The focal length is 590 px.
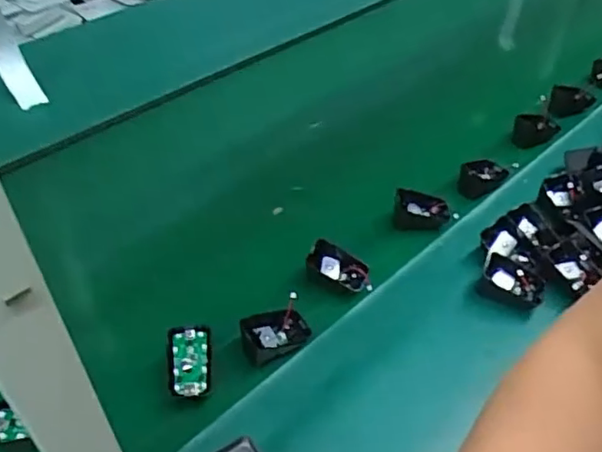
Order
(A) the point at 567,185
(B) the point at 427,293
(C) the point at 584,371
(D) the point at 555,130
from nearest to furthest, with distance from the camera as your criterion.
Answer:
(C) the point at 584,371 → (B) the point at 427,293 → (A) the point at 567,185 → (D) the point at 555,130

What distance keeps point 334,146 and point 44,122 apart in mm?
967

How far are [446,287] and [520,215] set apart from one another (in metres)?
0.138

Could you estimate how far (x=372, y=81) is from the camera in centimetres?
153.9

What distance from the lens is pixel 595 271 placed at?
0.652 metres

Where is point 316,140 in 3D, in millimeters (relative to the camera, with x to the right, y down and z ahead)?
(46, -251, 1724)

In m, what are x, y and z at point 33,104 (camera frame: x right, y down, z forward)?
(-0.427, -0.193, 0.941)

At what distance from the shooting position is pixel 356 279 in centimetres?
66.8

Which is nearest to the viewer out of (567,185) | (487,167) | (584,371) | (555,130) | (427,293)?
(584,371)

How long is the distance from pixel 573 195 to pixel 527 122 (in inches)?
7.46

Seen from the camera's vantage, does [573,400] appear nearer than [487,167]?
Yes

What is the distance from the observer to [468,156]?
8.213ft

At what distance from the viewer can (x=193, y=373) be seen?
1.869ft

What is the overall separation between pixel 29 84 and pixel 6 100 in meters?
0.045

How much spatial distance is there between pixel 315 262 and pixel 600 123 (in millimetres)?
547

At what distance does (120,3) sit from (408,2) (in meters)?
1.488

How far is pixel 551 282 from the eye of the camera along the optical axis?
2.103 ft

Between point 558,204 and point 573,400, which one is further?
point 558,204

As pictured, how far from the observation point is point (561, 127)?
900 mm

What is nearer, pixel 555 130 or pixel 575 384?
pixel 575 384

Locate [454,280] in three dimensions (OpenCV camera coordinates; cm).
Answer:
(17.2, 6.1, 65.9)

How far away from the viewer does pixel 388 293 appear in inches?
25.11

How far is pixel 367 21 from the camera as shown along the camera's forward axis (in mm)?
1268
